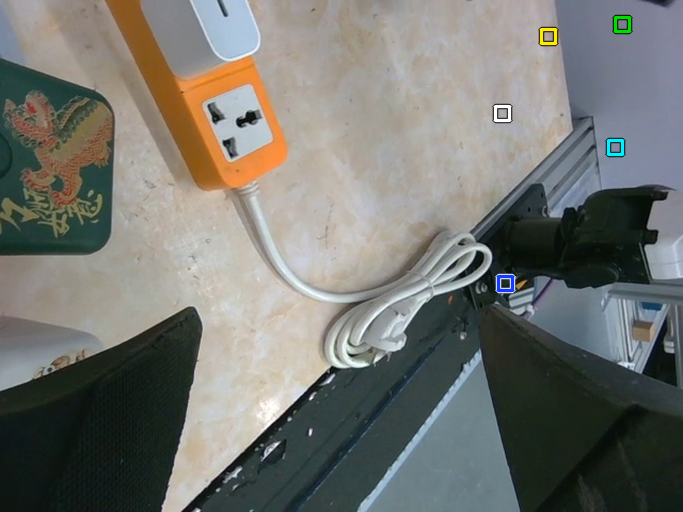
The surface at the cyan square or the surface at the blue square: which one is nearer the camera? Looking at the surface at the cyan square and the surface at the blue square, the camera sits closer to the surface at the blue square.
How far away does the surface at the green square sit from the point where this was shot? Measured from the camera, the surface at the green square is 23.8 inches away.
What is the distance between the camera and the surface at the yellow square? Looking through the camera, the surface at the yellow square is about 22.8 inches away.
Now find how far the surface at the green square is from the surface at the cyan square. From the surface at the cyan square to the surface at the green square it is 6.9 inches.
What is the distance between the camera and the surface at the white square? The surface at the white square appears at a camera distance of 20.1 inches.
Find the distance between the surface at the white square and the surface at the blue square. distance from the surface at the white square to the surface at the blue square is roughly 7.4 inches
